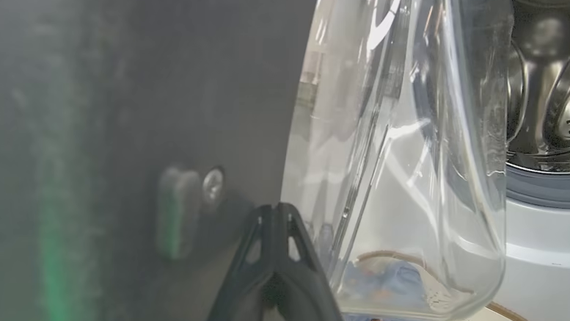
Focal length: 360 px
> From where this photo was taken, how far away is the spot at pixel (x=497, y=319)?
It's roughly 50.1 centimeters from the lens.
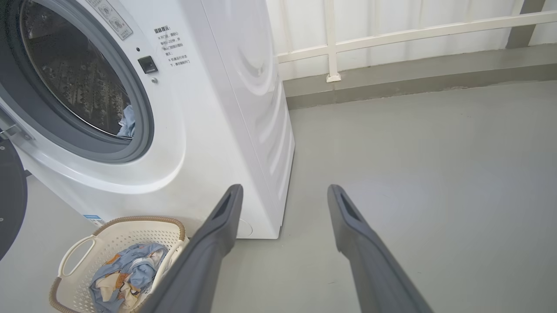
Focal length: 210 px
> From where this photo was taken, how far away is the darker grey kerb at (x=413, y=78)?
It's roughly 88.3 centimeters from the lens.
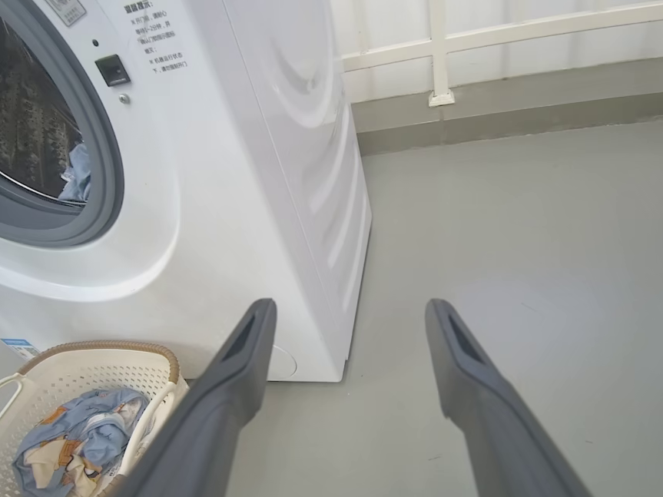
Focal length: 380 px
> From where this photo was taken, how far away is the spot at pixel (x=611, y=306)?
It's roughly 52.2 centimeters from the lens.
